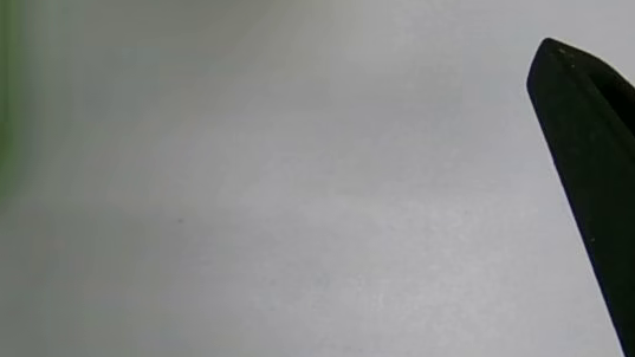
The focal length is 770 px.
Q1. Pixel [604, 161] or pixel [401, 158]: which one is farther away from the camera?
A1. That's pixel [401, 158].

Q2. What's the camera depth reading for pixel [348, 122]?
A2. Its depth is about 0.250 m.

Q3. Looking at this photo, what's the depth of pixel [373, 20]?
A3. Pixel [373, 20] sits about 0.246 m away.

Q4. What's the depth to pixel [71, 102]?
A4. It's 0.237 m away.

Q5. So how far away from us is pixel [373, 296] in this picture?
A5. About 0.260 m from the camera.

Q6. Quick one: depth of pixel [155, 85]?
A6. Close to 0.240 m.

